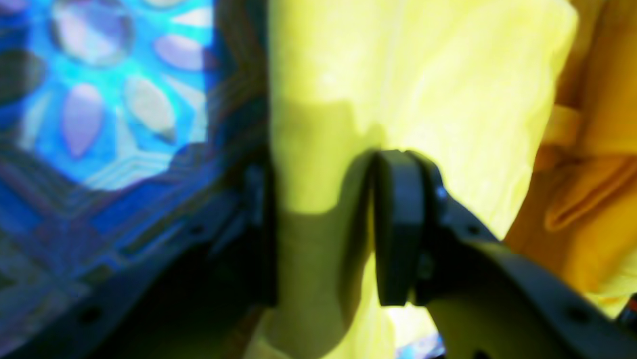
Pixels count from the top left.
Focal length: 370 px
Comparing how far pixel (89, 343) and pixel (125, 28) are from the camera, the nearer is pixel (89, 343).
Taking depth into account, pixel (3, 65) and pixel (152, 350) are 6.9 cm apart.
The 3D distance between pixel (125, 28) and pixel (185, 5) comes to 1.5 cm.
Looking through the camera, pixel (506, 308) is about 6.5 cm away.
The camera is separated from pixel (3, 65) by 8.4 cm.
In camera coordinates, pixel (297, 46) has a depth of 9.0 cm.
